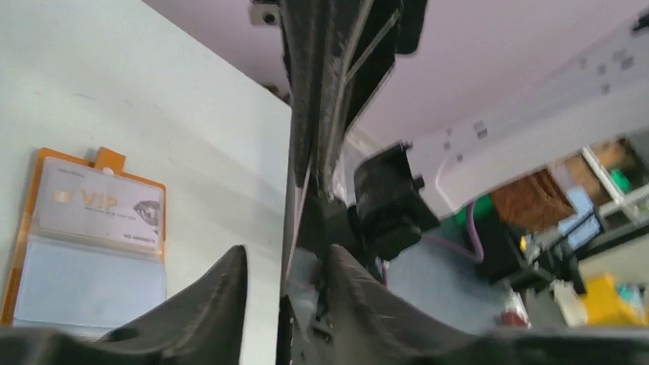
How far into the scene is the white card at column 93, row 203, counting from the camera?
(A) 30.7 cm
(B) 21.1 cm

(A)

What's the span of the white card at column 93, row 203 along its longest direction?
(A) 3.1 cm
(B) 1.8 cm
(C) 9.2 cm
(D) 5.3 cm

(C)

